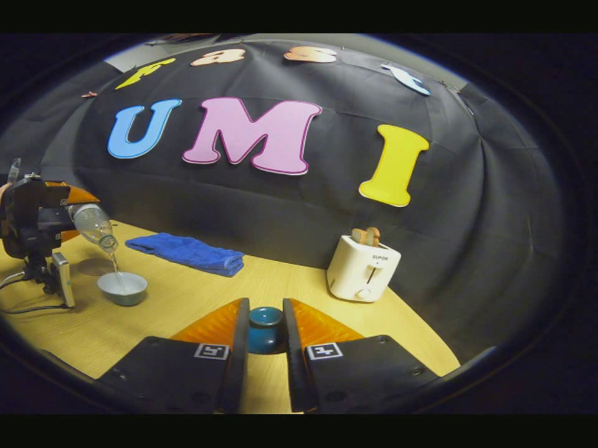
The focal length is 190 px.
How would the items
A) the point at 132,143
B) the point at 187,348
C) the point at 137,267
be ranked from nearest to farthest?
the point at 187,348
the point at 137,267
the point at 132,143

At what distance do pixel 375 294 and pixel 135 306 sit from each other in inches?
19.04

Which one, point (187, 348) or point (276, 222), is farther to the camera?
point (276, 222)

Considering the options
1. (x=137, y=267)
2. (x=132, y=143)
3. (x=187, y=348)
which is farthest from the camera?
(x=132, y=143)

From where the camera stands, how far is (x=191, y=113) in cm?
43.4

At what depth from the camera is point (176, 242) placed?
45.5 cm

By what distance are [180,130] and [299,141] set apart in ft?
1.274

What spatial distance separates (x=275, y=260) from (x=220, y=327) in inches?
19.41

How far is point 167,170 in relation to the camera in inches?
18.85

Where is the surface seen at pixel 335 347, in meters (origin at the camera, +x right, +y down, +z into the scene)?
(0.020, 0.061, 0.065)

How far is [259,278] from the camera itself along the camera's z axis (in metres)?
0.421

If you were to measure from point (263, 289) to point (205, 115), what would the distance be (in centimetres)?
59.5

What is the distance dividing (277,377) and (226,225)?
486mm

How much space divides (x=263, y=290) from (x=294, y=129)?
0.478 metres

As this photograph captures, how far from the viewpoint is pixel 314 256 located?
571 mm

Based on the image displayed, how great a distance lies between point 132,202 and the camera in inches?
19.78

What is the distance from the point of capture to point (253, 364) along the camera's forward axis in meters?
0.157

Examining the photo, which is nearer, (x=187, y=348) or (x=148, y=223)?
(x=187, y=348)

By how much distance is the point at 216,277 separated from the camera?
14.51 inches

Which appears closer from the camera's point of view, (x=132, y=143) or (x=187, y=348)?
(x=187, y=348)

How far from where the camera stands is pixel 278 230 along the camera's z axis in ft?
1.789

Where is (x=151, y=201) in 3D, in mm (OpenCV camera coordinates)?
(-511, -104, 506)

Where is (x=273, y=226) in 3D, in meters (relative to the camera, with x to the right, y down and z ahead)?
(-0.072, 0.007, 0.541)
